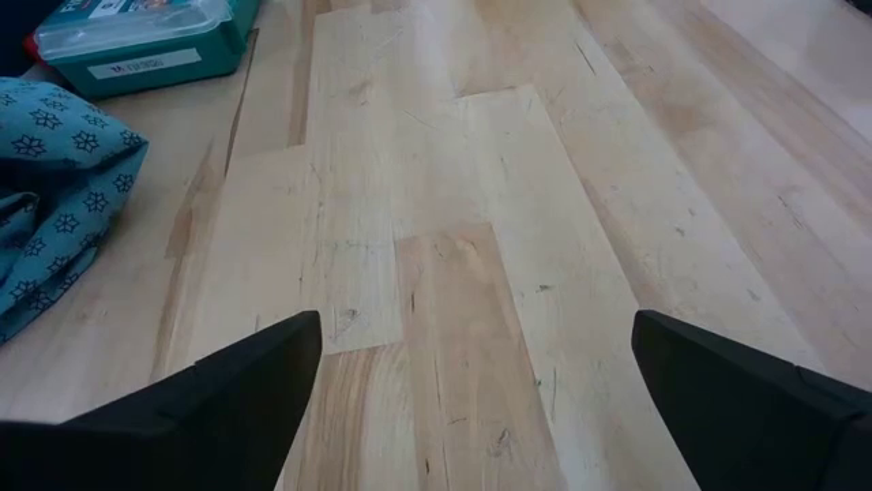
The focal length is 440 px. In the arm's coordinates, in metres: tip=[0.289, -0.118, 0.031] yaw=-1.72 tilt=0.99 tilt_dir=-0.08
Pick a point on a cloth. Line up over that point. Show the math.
Cloth: pixel (71, 152)
Where the gripper would land: (488, 394)
Error right in the picture ~ -0.173 m
Error up in the picture ~ 0.098 m
Picture right, in the arm's axes = (cos(yaw), sin(yaw)) = (cos(-1.72), sin(-1.72)) = (-0.149, -0.989)
Picture up, in the arm's axes = (-sin(yaw), cos(yaw)) = (0.989, -0.149)
Move = error right * picture right + error up * picture up = -0.173 * (-0.149, -0.989) + 0.098 * (0.989, -0.149) = (0.123, 0.156) m
Target = tip + move = (0.289, -0.118) + (0.123, 0.156) = (0.412, 0.038) m
Distance to move = sqrt(0.123**2 + 0.156**2) = 0.199 m
Lined up before the move (within 0.02 m)? 0.199 >= 0.02, so no
